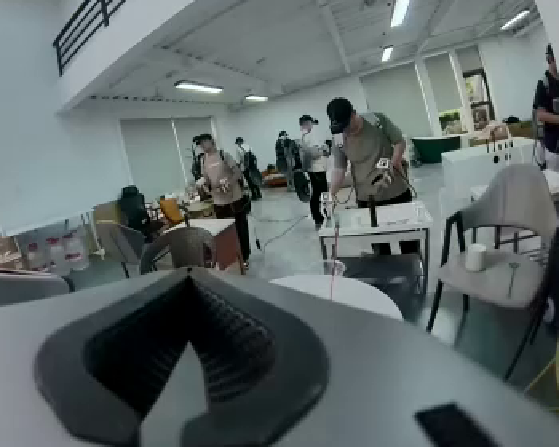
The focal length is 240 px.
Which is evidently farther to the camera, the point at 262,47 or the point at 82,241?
the point at 262,47

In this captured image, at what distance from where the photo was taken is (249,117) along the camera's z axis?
5.877 metres

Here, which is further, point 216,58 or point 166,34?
point 216,58

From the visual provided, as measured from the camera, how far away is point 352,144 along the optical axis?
73.07 inches

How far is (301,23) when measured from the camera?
2.550 metres

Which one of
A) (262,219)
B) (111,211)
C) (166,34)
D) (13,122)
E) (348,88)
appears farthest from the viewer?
(348,88)

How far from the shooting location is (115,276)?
2.520m

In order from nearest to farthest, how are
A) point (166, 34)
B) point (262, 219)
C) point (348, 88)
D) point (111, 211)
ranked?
point (166, 34) < point (111, 211) < point (262, 219) < point (348, 88)

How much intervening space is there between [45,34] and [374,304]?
5.025 metres

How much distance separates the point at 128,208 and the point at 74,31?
10.248ft

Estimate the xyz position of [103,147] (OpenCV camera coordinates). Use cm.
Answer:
(-298.1, -118.3, 323.0)

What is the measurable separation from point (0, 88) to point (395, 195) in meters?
4.939

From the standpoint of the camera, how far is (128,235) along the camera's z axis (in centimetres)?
154.8

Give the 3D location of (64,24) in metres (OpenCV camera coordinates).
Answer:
(-3.210, -3.008, 1.864)

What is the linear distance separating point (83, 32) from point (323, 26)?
3450 millimetres

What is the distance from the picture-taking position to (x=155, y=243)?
61.22 inches

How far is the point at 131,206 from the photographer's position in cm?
377.4

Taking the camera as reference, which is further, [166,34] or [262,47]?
[262,47]

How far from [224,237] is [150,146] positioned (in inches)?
132.45

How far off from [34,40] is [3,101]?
3.929ft

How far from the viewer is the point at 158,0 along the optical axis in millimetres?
1271

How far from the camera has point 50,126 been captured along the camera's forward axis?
7.565 feet

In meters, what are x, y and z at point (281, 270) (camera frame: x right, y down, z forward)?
(0.034, 0.522, 2.833)
